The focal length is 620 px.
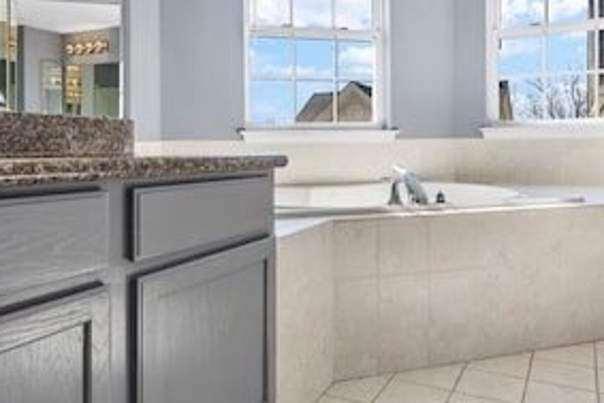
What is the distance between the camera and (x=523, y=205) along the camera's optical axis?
8.25ft

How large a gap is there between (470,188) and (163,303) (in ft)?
8.24

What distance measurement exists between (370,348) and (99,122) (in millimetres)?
1231

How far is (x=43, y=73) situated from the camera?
162 cm

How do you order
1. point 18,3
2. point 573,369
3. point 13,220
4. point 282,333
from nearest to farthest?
point 13,220 < point 18,3 < point 282,333 < point 573,369

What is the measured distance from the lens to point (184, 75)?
325 cm

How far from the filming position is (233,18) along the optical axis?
130 inches

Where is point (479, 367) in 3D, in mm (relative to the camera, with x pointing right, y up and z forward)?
(639, -584, 2393)

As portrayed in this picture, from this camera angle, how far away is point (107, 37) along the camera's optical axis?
1816 mm

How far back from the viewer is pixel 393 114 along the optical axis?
3726 millimetres

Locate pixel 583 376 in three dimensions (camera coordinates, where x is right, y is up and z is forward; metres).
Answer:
(0.98, -0.59, 2.31)

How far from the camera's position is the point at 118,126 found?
180 centimetres

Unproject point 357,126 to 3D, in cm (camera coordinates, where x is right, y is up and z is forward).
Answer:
(32, 46, 363)

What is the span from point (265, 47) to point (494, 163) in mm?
1514

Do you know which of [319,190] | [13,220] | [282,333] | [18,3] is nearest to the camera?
[13,220]

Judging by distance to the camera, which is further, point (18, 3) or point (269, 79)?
point (269, 79)

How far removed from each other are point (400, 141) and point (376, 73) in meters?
0.44

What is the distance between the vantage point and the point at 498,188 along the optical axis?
3394 mm

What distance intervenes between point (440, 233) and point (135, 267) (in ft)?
4.71

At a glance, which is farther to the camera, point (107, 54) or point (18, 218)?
point (107, 54)

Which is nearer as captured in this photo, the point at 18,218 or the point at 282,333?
the point at 18,218

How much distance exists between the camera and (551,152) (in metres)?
3.55

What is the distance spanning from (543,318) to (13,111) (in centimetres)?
209
